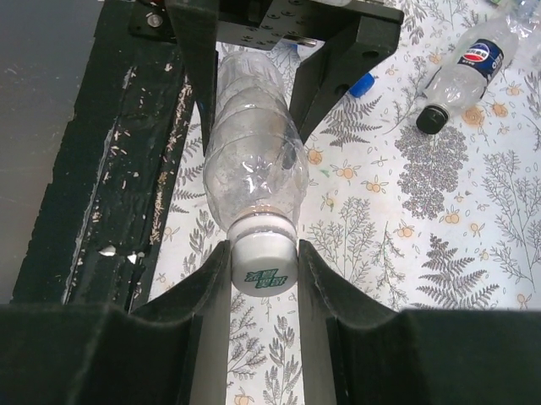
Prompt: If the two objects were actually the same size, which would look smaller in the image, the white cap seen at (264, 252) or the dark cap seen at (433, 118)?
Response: The dark cap

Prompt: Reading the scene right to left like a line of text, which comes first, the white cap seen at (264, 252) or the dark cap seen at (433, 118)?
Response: The dark cap

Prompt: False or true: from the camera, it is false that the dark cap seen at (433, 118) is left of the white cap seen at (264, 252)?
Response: True

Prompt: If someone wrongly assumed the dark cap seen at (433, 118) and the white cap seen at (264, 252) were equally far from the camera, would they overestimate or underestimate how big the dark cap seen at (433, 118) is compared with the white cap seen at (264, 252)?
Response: Underestimate

